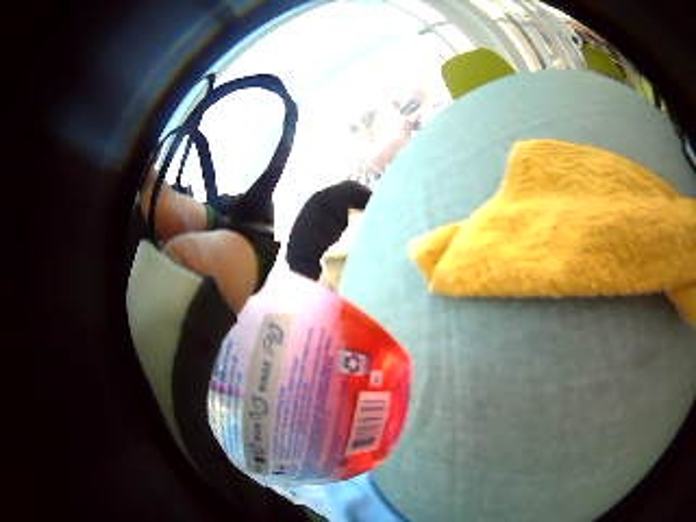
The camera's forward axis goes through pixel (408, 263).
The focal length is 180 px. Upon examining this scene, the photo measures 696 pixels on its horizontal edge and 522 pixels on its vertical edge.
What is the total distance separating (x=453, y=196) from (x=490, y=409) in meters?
0.23

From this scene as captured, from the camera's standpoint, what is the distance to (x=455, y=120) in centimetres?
30.8

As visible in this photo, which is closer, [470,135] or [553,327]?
[553,327]

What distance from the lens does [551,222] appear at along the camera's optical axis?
0.10 m

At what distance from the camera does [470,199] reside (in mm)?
193

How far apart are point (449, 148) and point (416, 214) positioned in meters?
0.15

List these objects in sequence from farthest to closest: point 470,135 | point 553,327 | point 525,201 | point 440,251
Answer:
point 470,135 → point 440,251 → point 525,201 → point 553,327

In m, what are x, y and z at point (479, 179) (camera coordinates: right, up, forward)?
(0.089, 0.104, 0.195)

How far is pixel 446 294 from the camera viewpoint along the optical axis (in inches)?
6.38

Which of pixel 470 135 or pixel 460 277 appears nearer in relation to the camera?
pixel 460 277

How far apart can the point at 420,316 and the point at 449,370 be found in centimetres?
6.2

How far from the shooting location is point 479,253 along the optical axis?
0.13 metres

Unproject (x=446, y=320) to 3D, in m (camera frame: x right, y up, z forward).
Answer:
(0.035, -0.052, 0.153)

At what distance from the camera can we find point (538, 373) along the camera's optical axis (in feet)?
0.27

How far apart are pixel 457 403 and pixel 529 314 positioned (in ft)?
0.29

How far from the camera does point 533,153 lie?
0.12 meters

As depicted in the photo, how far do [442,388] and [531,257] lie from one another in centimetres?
12.4

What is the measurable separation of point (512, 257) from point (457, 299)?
0.205 ft

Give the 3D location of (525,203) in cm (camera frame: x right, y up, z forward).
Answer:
(9.8, 5.0, 12.3)

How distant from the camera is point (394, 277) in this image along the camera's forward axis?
0.23 m

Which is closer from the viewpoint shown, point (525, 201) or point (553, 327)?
point (553, 327)

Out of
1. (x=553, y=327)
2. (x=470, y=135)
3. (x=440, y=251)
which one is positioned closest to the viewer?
(x=553, y=327)

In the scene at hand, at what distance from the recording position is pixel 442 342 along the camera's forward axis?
146mm
